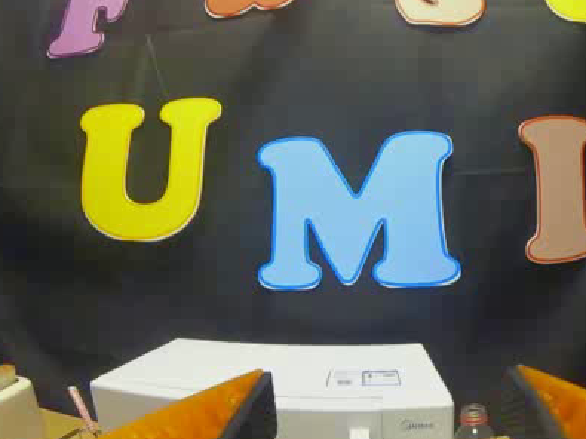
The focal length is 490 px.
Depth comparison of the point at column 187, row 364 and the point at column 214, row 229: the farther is the point at column 214, row 229.
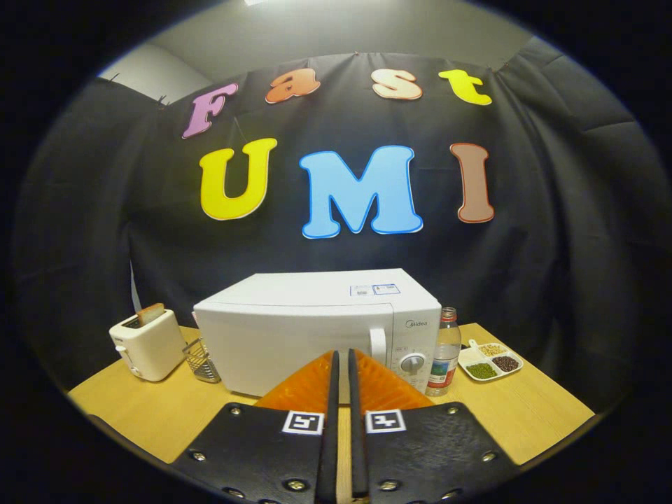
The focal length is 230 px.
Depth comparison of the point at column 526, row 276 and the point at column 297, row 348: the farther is the point at column 526, row 276.
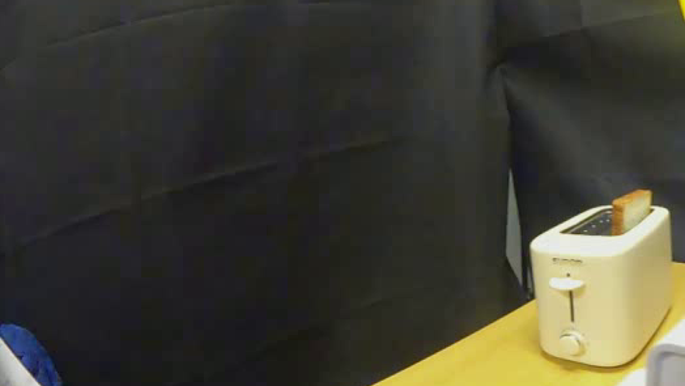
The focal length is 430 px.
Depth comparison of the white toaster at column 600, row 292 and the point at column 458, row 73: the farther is the point at column 458, row 73.
